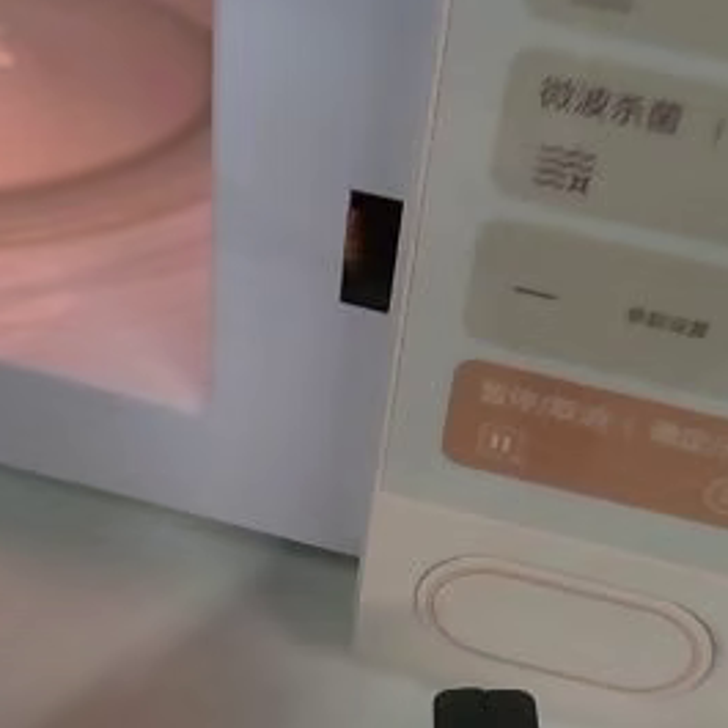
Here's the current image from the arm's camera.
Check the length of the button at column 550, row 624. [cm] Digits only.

5.8

